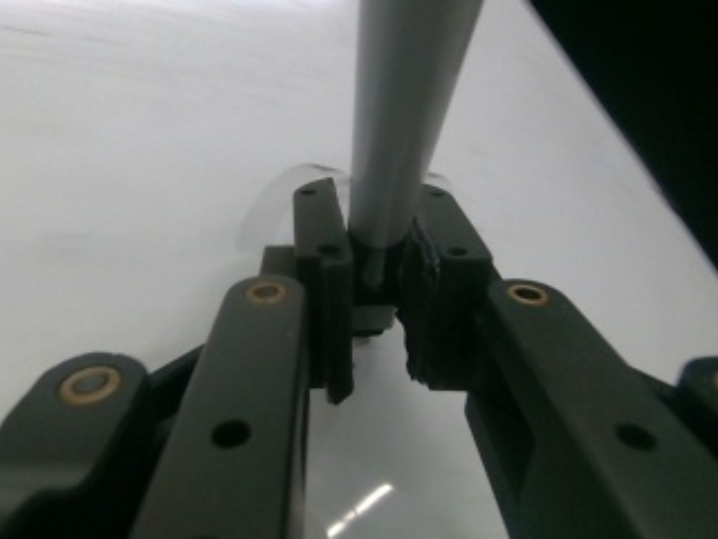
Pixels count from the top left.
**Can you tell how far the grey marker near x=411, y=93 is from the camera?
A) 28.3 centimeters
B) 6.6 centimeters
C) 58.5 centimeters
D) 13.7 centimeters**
B

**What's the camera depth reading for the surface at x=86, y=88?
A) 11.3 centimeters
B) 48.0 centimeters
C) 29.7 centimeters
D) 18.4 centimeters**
A

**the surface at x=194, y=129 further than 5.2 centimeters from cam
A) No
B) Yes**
B

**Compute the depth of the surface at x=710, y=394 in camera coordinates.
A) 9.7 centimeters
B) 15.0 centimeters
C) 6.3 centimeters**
C

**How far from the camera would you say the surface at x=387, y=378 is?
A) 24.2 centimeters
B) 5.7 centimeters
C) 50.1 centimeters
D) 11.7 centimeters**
D

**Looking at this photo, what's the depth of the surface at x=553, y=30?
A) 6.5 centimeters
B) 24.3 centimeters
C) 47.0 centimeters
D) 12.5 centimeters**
B

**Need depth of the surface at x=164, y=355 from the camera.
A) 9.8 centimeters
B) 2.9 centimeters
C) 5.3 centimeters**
A

